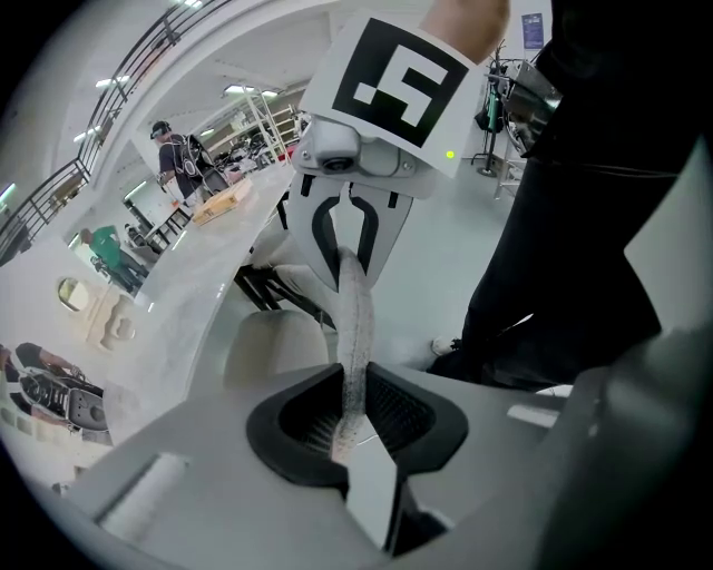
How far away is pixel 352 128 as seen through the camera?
78 millimetres

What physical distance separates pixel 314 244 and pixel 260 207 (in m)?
0.424

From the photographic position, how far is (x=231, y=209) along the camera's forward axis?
0.500 meters

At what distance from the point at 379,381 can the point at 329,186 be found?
13.3 cm

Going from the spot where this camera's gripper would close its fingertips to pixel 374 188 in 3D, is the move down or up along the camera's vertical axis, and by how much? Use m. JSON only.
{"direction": "up", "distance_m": 0.123}

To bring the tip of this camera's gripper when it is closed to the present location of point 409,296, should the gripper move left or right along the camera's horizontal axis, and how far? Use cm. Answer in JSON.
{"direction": "right", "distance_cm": 36.5}

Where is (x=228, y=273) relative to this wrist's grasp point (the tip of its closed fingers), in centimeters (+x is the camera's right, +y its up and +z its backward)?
(-24.3, 7.0, -17.3)

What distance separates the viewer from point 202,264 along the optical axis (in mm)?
334

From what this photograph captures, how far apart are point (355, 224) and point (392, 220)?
59.40 inches

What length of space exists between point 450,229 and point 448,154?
1446 millimetres

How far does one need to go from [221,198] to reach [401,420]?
0.757 meters

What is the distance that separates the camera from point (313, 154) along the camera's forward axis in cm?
9.4

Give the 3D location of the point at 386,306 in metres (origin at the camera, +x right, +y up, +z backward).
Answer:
(0.222, -0.156, -1.024)

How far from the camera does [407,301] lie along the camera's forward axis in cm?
100.8

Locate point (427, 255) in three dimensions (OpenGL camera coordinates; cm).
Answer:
(56.6, 19.5, -116.3)

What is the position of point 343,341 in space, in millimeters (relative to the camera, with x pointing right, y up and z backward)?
(-5, -40, -109)

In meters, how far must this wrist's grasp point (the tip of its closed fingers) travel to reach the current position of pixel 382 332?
0.880

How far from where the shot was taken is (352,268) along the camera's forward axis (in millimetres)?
141

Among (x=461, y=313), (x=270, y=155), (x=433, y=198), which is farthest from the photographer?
(x=270, y=155)

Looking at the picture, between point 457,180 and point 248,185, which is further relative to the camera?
point 457,180

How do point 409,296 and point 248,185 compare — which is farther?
point 409,296

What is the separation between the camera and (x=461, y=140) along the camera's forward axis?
2.85 inches

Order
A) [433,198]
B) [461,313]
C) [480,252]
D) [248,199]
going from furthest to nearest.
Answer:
[433,198] → [480,252] → [461,313] → [248,199]

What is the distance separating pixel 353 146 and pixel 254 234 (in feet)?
1.139

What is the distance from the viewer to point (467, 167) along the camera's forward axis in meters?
1.810

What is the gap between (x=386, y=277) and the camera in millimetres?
1143

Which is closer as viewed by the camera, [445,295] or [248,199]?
[248,199]
